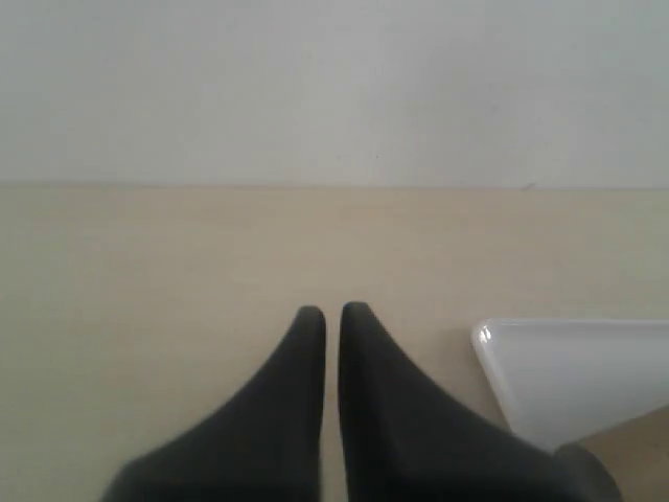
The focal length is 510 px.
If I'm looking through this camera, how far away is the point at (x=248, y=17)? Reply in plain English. Approximately 55.7 cm.
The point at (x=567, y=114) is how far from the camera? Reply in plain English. Close to 65.8 cm.
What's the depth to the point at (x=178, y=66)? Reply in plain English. It's 57.5 cm away.
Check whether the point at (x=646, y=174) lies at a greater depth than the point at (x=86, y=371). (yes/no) Yes
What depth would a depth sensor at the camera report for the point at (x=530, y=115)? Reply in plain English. 65.4 cm from the camera.
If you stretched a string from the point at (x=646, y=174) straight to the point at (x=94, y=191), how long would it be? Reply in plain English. Looks like 72.7 cm.
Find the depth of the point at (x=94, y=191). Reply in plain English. Roughly 63.3 cm from the viewpoint.
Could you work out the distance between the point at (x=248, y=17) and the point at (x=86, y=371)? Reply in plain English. About 38.9 cm, straight-line.
